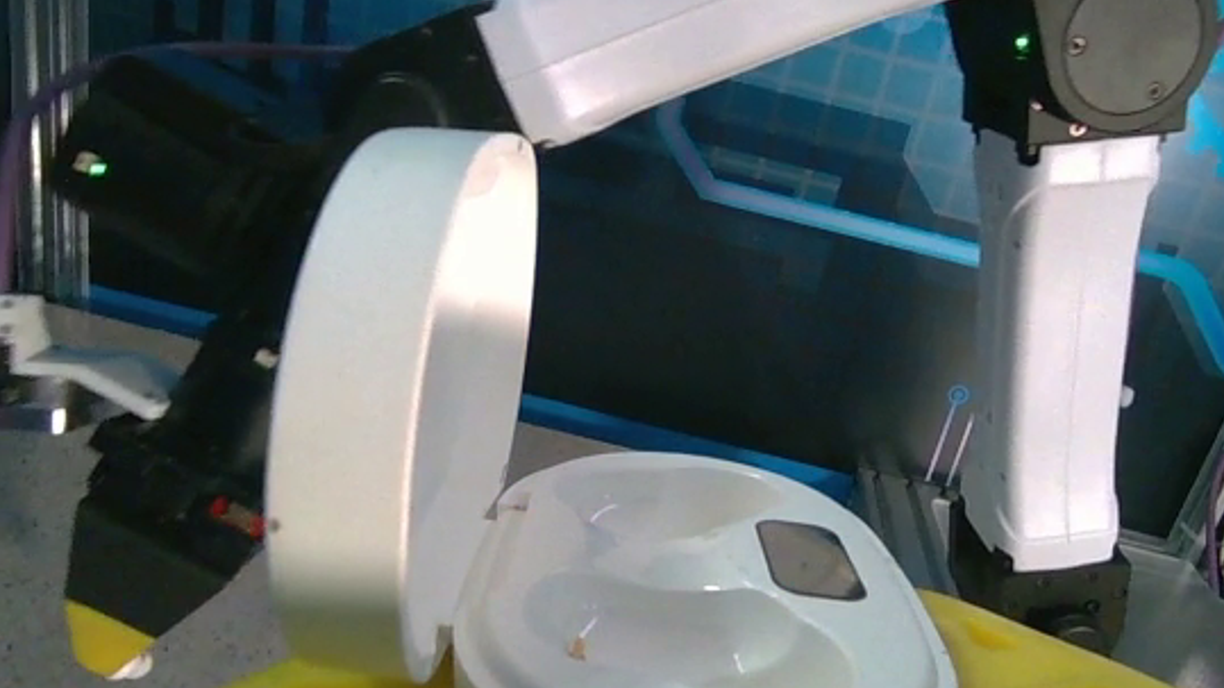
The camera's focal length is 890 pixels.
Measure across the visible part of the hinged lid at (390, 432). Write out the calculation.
Real size ≈ 3.8 cm
Opposite edges: (351, 669), (441, 131)
Apparent size = √((441 - 351)² + (669 - 131)²) = 545 px
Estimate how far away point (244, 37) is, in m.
0.700
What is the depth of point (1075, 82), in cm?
30.4
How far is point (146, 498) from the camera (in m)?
0.307
